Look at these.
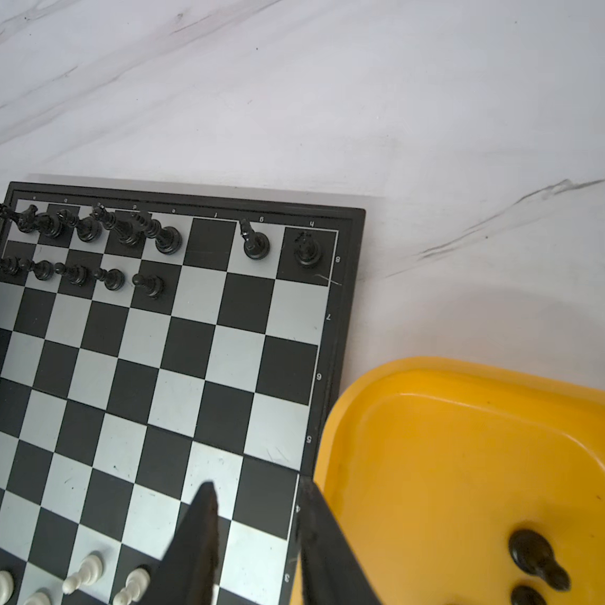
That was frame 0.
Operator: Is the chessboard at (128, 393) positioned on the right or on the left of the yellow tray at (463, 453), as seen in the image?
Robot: left
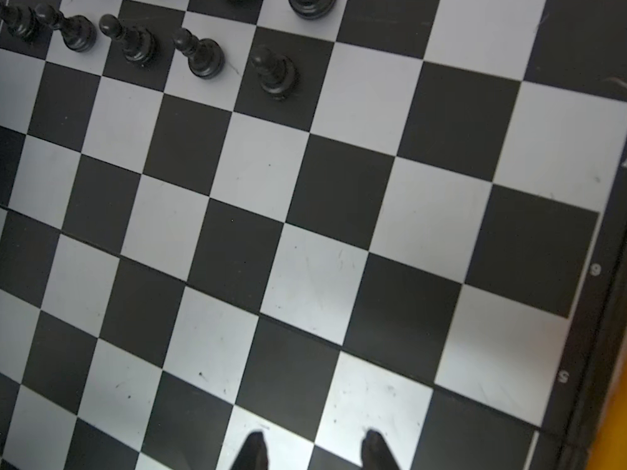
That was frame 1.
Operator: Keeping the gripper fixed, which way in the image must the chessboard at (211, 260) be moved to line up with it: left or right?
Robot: right
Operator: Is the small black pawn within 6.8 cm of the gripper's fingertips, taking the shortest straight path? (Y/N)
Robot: N
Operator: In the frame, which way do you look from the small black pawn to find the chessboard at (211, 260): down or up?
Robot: down
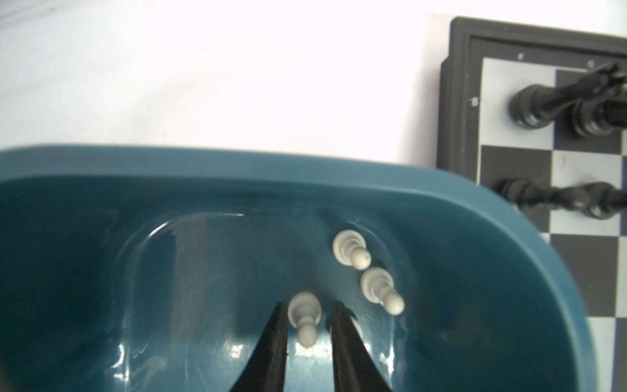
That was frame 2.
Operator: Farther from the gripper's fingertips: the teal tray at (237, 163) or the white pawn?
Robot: the teal tray
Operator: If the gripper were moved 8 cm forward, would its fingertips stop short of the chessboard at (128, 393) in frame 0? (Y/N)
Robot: Y
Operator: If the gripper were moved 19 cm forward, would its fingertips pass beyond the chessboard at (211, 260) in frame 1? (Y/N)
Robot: Y
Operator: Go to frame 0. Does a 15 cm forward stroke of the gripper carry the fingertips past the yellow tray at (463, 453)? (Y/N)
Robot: Y
